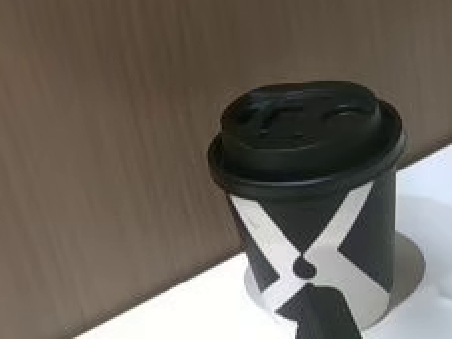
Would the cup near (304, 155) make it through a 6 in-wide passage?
Yes.
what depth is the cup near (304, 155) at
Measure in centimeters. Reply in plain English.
The cup near (304, 155) sits 33.1 cm from the camera.
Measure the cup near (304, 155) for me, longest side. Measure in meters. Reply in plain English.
In the real world, the longest dimension of the cup near (304, 155) is about 0.113 m.
